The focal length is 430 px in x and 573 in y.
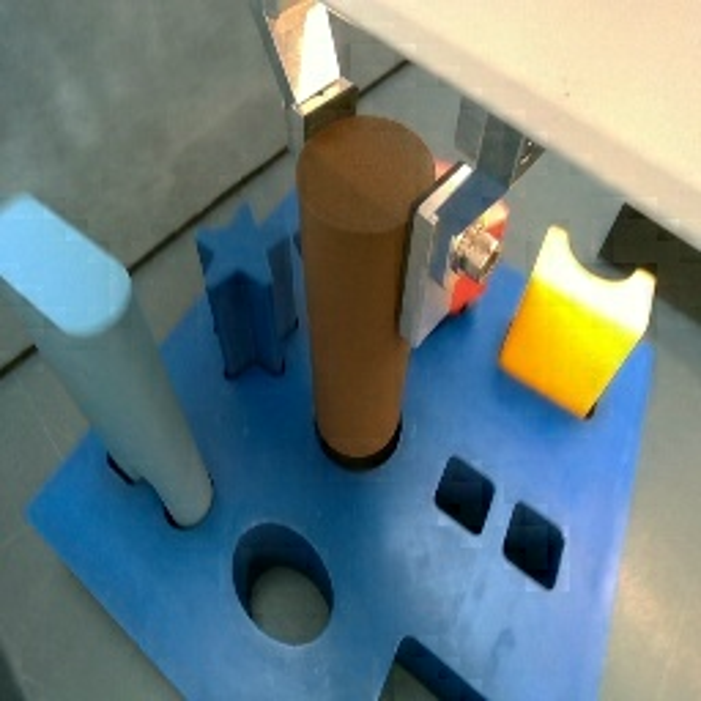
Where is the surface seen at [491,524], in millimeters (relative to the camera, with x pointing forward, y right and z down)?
(188, 66, 56)

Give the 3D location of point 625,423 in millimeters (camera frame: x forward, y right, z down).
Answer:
(213, 142, 26)

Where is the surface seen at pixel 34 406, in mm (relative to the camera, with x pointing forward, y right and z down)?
(267, -194, 25)

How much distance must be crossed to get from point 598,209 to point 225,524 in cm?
35.8

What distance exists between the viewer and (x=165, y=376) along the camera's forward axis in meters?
0.14

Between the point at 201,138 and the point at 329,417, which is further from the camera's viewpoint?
the point at 201,138

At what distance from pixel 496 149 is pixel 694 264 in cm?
29.1

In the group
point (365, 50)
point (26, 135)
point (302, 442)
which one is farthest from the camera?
point (365, 50)

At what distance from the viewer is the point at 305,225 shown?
12.3 cm

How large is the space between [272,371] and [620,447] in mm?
173

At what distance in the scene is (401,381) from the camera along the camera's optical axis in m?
0.17

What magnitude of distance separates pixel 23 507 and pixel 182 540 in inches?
4.85

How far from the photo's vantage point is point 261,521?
0.19 metres

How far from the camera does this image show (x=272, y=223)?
27.4cm

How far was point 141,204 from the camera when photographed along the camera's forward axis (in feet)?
1.04

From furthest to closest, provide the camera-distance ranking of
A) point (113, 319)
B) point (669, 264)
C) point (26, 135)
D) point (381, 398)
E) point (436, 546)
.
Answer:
point (669, 264) → point (26, 135) → point (436, 546) → point (381, 398) → point (113, 319)

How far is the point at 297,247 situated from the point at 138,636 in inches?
6.78

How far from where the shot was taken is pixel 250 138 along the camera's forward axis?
0.36 m

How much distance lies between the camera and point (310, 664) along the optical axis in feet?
0.53

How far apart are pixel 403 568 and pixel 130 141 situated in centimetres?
28.9

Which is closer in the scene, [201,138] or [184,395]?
[184,395]

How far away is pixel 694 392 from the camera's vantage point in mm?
283
